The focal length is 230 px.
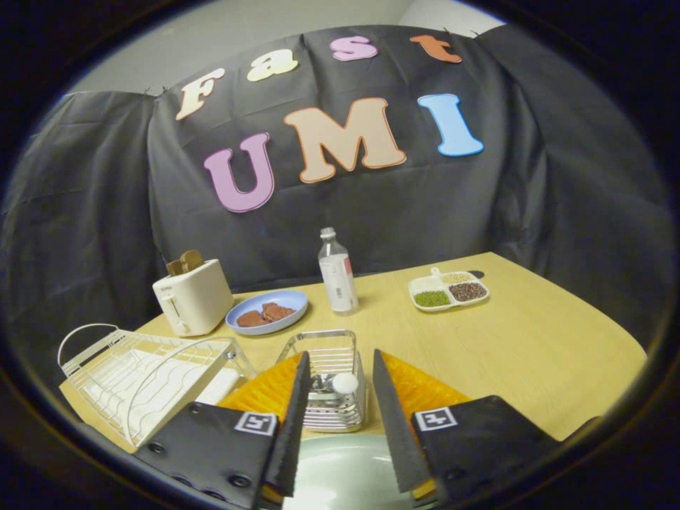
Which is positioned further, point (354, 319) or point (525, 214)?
point (525, 214)

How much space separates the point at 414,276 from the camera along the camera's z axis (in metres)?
0.611

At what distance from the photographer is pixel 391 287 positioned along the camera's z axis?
562 mm

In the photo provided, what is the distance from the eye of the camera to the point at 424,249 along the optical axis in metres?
0.760

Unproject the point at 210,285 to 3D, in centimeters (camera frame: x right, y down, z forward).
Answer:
(-34.6, 8.9, 54.8)

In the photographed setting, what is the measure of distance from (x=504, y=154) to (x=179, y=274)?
112.5cm

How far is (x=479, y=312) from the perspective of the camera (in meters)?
0.356

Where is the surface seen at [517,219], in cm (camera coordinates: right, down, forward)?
(63.1, -15.2, 64.1)

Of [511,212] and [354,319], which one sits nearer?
[354,319]

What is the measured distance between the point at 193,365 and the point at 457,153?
996 millimetres

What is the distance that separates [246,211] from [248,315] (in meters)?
0.505

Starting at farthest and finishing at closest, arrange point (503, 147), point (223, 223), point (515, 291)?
1. point (223, 223)
2. point (503, 147)
3. point (515, 291)

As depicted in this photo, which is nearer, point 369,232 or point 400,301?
point 400,301

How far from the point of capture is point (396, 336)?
1.150 ft

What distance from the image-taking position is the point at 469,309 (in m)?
0.374

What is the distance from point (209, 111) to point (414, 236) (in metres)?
1.107

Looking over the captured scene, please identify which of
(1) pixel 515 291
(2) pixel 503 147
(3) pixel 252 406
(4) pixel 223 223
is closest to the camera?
(3) pixel 252 406

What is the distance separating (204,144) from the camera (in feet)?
2.557

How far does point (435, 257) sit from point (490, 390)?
61.7 cm

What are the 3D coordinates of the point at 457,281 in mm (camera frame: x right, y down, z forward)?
(266, 67, 473)

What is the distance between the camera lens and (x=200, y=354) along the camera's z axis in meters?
0.376

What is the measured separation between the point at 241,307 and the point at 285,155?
620 mm

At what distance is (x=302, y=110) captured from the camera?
713mm
